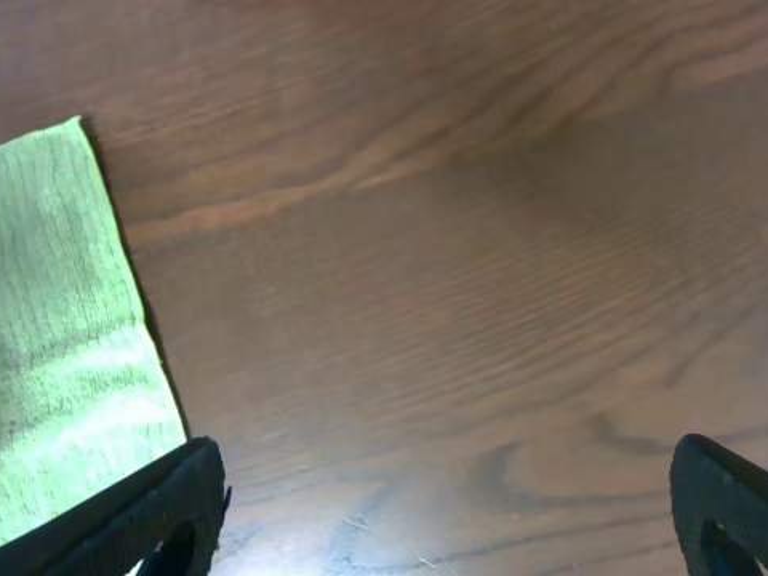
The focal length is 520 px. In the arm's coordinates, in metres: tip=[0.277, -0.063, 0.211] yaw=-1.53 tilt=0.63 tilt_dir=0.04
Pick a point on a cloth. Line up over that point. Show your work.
Cloth: at (55, 413)
Spot straight below the gripper: (441, 416)
Error right in the picture ≈ -0.234 m
Error up in the picture ≈ -0.001 m
Picture right, in the arm's axes = (cos(yaw), sin(yaw)) = (cos(-1.53), sin(-1.53)) = (0.041, -0.999)
Picture up, in the arm's axes = (-sin(yaw), cos(yaw)) = (0.999, 0.041)
Move = error right · picture right + error up · picture up = -0.234 · (0.041, -0.999) + (-0.001) · (0.999, 0.041) = (-0.011, 0.234) m
New position = tip + move = (0.277, -0.063) + (-0.011, 0.234) = (0.266, 0.171) m
Length of the move = √((-0.011)² + 0.234²) = 0.234 m
Lined up before the move (within 0.02 m)? 0.234 ≥ 0.02, so no
